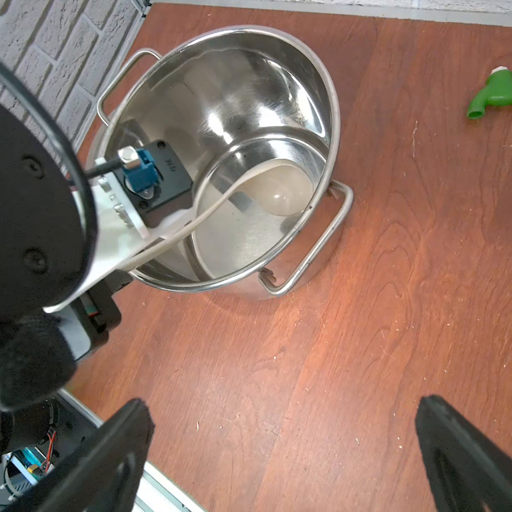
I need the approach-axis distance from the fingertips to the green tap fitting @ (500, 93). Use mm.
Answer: 347 mm
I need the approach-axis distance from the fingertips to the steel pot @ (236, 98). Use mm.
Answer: 393 mm
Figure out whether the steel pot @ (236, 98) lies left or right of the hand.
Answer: left
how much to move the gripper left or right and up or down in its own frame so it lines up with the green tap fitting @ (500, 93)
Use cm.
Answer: right 27 cm / up 9 cm
